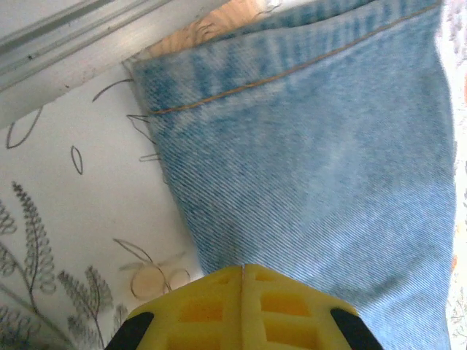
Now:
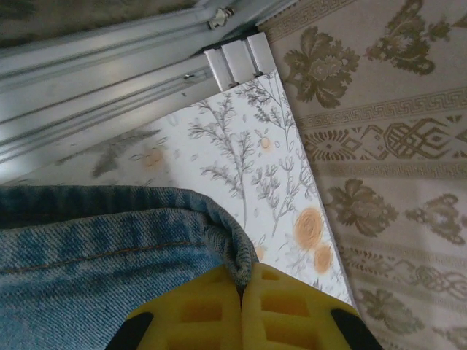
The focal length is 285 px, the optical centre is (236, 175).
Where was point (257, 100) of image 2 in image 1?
out of view
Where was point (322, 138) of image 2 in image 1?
out of view
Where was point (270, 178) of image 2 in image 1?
[457, 16]
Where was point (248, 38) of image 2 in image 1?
out of view
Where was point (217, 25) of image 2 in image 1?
out of view
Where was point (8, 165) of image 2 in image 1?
out of view
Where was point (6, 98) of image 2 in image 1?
out of view
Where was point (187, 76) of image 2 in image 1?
out of view
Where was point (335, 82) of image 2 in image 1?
out of view
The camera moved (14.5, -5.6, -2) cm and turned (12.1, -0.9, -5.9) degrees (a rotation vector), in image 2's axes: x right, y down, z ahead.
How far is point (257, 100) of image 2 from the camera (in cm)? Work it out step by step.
Match in image 1: out of view, so can't triangulate
Depth ≈ 23.2 cm
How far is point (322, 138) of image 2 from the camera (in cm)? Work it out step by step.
Match in image 1: out of view, so can't triangulate
Depth ≈ 27.4 cm
